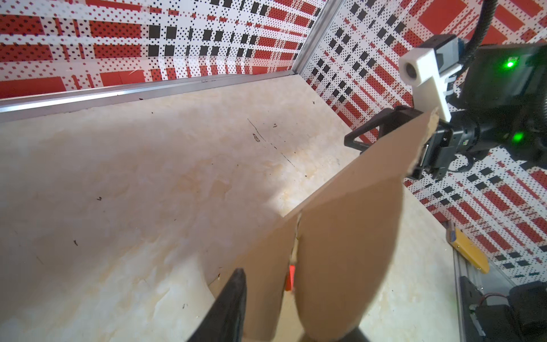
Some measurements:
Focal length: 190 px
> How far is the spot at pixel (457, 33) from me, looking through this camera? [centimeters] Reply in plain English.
From the lens, the spot at pixel (457, 33) is about 48.5 centimeters away.
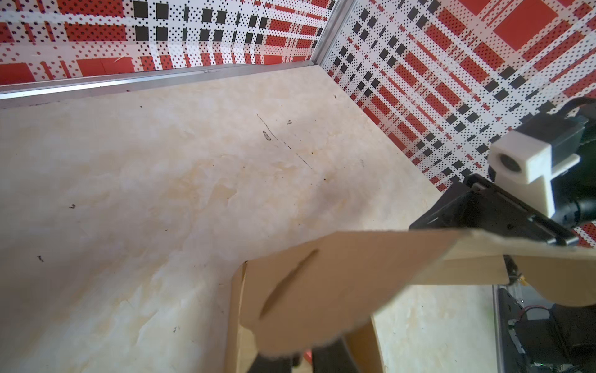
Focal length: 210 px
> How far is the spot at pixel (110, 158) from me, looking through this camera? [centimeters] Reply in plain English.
From the lens, the spot at pixel (110, 158) is about 24.7 centimeters away.
